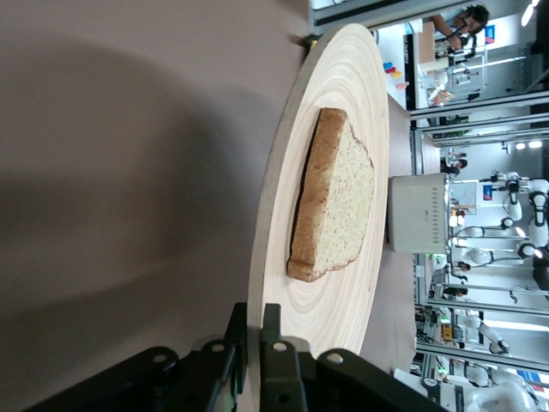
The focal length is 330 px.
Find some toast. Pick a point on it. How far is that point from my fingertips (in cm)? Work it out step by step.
Where the fingertips would meet: pixel (256, 335), depth ≈ 16.4 cm
Toast: pixel (343, 207), depth ≈ 25.3 cm
Ahead = object depth - fingertip depth = 25.3 - 16.4 = 8.9 cm
Right of the fingertips ≈ 6.1 cm
Down from the fingertips ≈ -6.4 cm
Straight-line distance = √(ahead² + right² + down²) = √(8.9² + 6.1² + (-6.4)²) = 12.5 cm
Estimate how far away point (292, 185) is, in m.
0.196
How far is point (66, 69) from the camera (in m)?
0.196
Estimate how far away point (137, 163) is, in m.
0.239
